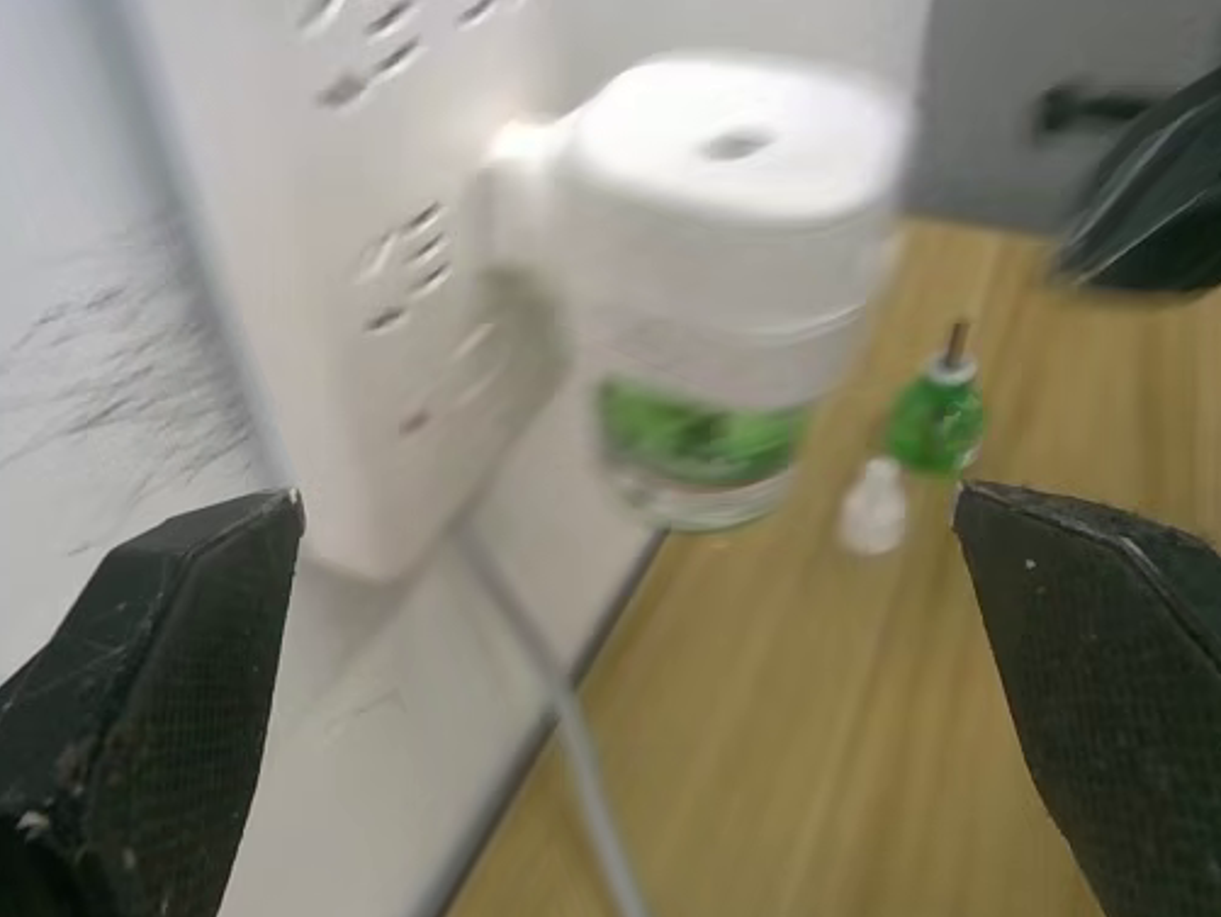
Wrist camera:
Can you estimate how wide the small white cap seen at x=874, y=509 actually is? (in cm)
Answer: Around 2.7 cm, I'd say.
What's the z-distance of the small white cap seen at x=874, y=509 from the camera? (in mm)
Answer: The depth is 419 mm.
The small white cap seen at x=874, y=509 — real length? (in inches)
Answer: About 1.6 in.
